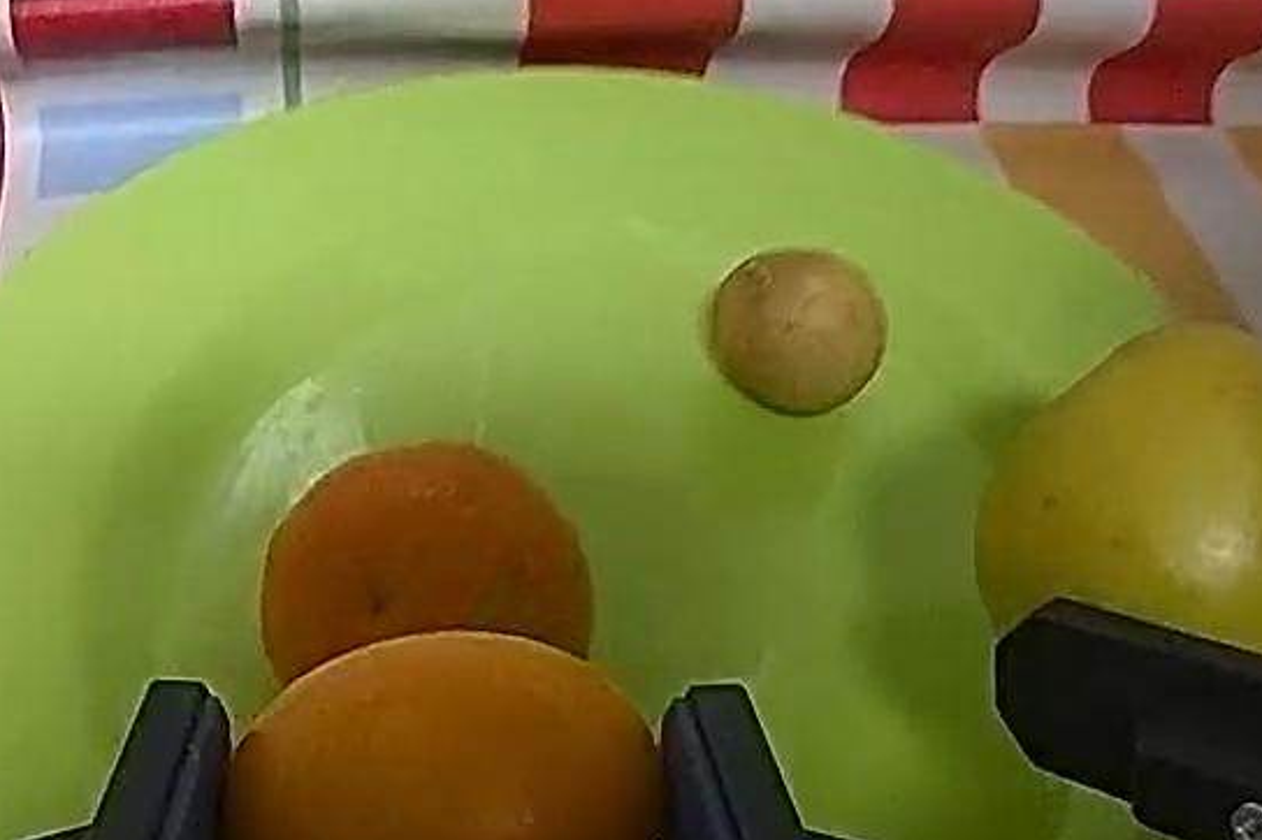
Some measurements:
Operator: To move the green plate at <45, 551> to the centre of the picture, should it be slid right or left?
[1] right [2] left
Robot: 1
Operator: Putting the orange at <451, 810> into the spot the small tan fruit at <792, 330> currently occupies means moving it which way in the image, right or left?
[1] left [2] right
Robot: 2
Operator: In pixel coordinates with the origin at the top-left and y increasing downward, which has the smaller y value: the small tan fruit at <792, 330> or the orange at <451, 810>?
[1] the small tan fruit [2] the orange
Robot: 1
Operator: Sweeping a sheet leftward across the whole view, which ends up covered last: the orange at <451, 810> or the small tan fruit at <792, 330>?
[1] the small tan fruit [2] the orange
Robot: 2
Operator: Sorting detections by x ascending, would the green plate at <45, 551> come before or after an object sitting exactly at the image centre?
[1] before [2] after
Robot: 1
